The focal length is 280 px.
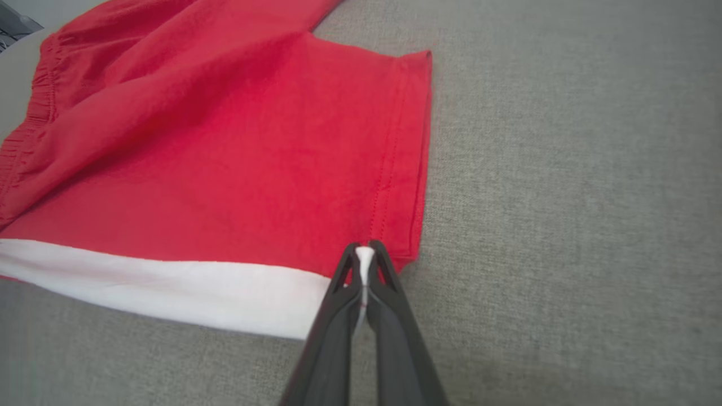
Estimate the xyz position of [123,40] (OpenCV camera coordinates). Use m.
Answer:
(-0.188, -0.147, 0.211)

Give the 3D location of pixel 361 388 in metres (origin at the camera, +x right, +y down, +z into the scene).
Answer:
(0.001, 0.064, 0.109)

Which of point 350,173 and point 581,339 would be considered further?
point 350,173

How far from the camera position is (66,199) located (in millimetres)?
170

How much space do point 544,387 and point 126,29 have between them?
1.184 feet

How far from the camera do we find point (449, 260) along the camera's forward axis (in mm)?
117

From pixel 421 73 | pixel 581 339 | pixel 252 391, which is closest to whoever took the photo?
pixel 581 339

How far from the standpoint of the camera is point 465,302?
0.366ft

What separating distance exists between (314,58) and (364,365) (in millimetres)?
170

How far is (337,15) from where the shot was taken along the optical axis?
0.20m

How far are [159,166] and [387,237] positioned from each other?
149mm

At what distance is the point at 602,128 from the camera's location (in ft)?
0.40

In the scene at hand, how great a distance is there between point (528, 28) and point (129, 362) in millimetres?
288

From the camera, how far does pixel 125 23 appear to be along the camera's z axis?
0.22 m

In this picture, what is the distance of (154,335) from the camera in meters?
0.14

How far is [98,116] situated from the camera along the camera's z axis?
0.543 ft

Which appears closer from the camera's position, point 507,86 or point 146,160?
point 507,86
